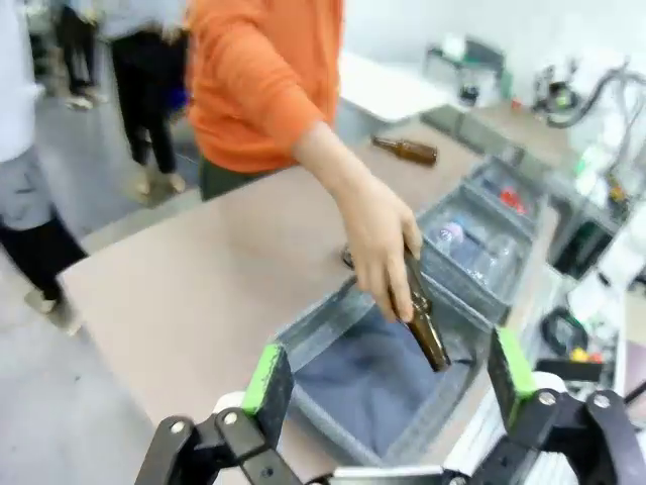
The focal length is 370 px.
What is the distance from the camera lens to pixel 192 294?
0.523 m

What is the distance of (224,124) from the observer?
718 mm

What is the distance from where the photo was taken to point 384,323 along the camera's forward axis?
1.840 feet

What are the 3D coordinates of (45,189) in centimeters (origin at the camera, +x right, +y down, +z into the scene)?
(-91.2, -19.2, 95.2)

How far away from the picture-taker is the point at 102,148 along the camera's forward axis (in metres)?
2.142

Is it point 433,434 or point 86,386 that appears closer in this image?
point 433,434

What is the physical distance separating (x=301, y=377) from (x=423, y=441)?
182 millimetres

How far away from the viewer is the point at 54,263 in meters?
1.107

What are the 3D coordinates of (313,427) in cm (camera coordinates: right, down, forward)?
(-1.2, 21.7, 40.7)

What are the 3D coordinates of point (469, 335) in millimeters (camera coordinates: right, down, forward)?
(230, 138, 533)

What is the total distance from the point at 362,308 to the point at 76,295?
447 millimetres

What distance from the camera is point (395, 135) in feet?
3.630

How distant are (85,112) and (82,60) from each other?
1.484ft

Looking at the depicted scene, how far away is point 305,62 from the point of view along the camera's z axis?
0.682 m

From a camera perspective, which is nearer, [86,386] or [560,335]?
[560,335]

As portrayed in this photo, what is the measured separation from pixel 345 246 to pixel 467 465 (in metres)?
0.475

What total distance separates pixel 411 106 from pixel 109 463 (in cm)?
172.8

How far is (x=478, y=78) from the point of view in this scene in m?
1.912

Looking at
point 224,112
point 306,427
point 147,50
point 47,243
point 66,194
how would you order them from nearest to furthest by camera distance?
point 306,427 → point 224,112 → point 47,243 → point 147,50 → point 66,194

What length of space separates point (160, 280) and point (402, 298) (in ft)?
1.183

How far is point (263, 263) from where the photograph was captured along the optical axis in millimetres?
604

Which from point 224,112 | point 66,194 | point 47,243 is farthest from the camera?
point 66,194

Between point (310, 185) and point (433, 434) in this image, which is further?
point (310, 185)
